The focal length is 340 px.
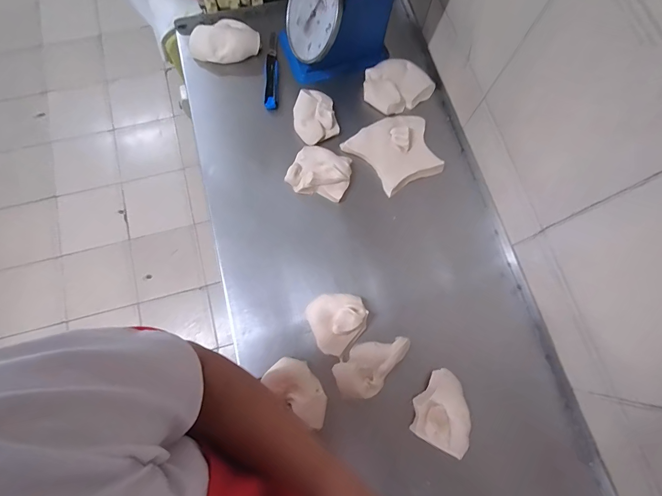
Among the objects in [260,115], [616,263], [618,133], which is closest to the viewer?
[618,133]

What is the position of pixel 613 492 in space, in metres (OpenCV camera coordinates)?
(0.512, 0.445, 0.621)

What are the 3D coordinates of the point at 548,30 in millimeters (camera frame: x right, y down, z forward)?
(335, -334, 525)

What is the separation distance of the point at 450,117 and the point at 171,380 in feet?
2.70

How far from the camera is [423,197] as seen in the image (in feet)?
2.56

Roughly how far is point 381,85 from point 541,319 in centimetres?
63.6

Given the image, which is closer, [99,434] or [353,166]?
[99,434]

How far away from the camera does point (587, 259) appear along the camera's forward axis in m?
0.55

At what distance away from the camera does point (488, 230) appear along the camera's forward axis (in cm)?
76.4

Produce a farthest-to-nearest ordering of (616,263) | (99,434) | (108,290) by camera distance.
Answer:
(108,290) → (616,263) → (99,434)

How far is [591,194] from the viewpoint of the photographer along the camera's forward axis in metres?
0.52

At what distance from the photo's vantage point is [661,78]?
38.8cm

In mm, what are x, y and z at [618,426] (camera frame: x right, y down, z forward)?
(476, 295, 565)

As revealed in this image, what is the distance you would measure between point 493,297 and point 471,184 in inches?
10.21

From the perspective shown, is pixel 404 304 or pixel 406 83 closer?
pixel 404 304

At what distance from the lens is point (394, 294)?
2.467 ft

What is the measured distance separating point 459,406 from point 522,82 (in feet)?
1.98

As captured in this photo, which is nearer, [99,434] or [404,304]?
[99,434]

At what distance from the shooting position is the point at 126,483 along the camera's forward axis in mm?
184

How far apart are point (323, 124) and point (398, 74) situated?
0.764 feet

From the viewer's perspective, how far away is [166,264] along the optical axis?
60.87 inches

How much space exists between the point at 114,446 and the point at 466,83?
0.86 meters

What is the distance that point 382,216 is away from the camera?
77.1 cm
